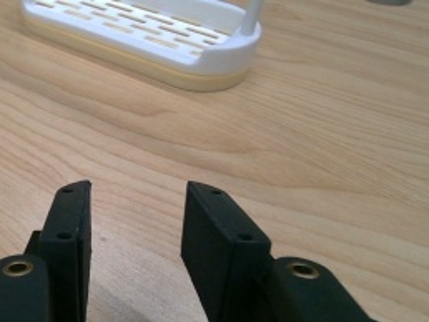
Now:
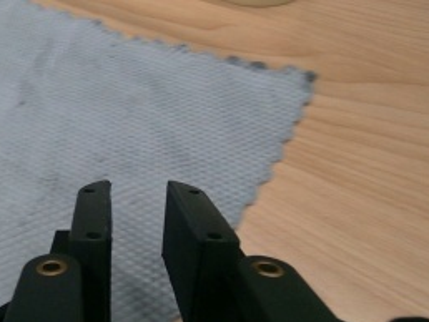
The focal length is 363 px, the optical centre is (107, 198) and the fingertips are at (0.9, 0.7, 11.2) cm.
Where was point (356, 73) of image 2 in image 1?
[294, 176]
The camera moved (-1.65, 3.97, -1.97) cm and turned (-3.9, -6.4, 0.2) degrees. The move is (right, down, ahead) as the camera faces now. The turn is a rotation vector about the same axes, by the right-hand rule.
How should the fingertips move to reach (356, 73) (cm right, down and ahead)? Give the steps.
Same point in image 1: (294, 176)
Lens distortion: small
With the camera's turn undone = (294, 176) rotated by (3.9, 6.4, -0.2) degrees = (350, 148)
Parallax in y = 148 - 73 = 75 px
Pixels from centre = 148 - 198 = -50 px
Depth = (focal length * move down - pixels from centre * move ahead) / parallax = (363 * 3.97 - (-50) * (-1.97)) / 75 = (1441.11 - 98.5) / 75 = 1342.61 / 75 = 17.9 cm
Right of the camera: about 12.4 cm
Down from the camera: about -6.3 cm
Offset = (right, down, depth) - fingertips = (12.4, -6.3, 17.9) - (0.9, 0.7, 11.2) = (11.5, -7.0, 6.7) cm
Would the fingertips close on that exact spot? no
